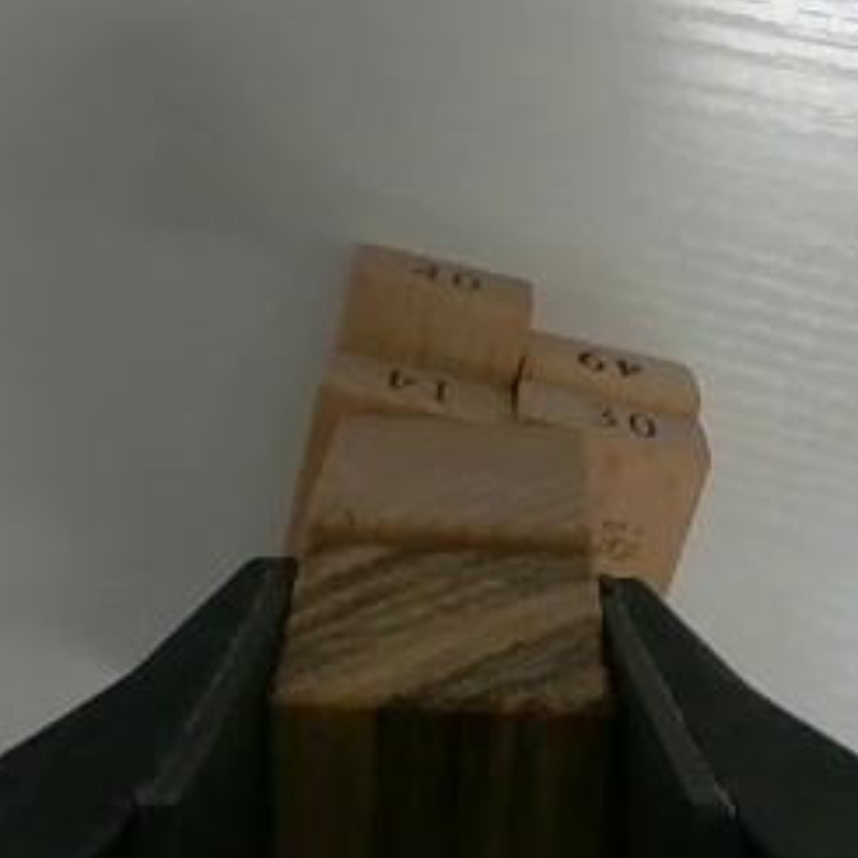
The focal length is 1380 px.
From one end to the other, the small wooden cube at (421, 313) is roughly 24 mm.
